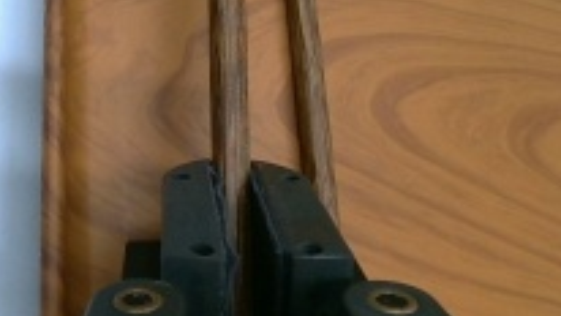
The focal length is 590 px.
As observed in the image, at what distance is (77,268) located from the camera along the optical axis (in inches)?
3.79

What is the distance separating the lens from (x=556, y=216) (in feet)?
0.56

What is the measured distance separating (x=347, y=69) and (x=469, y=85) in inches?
1.63

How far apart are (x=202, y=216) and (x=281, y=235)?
0.01m

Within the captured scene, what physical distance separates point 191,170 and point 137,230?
15 millimetres

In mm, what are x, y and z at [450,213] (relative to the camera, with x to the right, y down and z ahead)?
(40, 14, 148)

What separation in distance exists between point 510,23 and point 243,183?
12.6 centimetres

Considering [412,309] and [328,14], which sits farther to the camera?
[328,14]

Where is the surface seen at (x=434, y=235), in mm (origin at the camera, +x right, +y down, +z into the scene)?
(35, 18, 143)

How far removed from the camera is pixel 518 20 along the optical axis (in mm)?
196

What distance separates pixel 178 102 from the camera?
0.12 m

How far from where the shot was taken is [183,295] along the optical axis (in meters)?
0.07

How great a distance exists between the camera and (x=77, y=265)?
0.316 ft

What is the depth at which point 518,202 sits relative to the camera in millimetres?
163

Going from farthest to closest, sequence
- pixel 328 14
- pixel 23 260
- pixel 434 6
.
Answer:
pixel 434 6 → pixel 328 14 → pixel 23 260

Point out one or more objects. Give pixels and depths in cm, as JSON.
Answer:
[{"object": "outer chopstick", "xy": [232, 25], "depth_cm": 11.1}, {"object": "inner chopstick", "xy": [300, 25], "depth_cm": 14.3}]

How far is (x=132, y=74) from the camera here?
11.4 cm

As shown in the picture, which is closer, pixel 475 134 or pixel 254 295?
pixel 254 295
